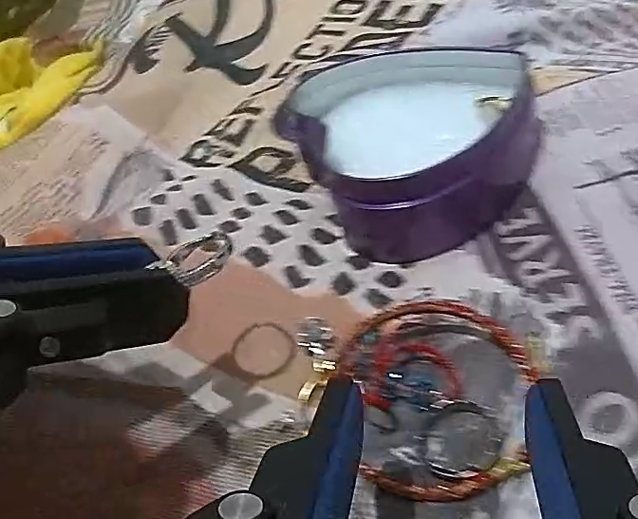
* **closer one (the point at [545, 100], the point at [188, 56]):** The point at [545, 100]
* **closer one (the point at [168, 372], the point at [284, 131]):** The point at [168, 372]
* **closer one (the point at [332, 221], the point at [62, 410]):** The point at [62, 410]
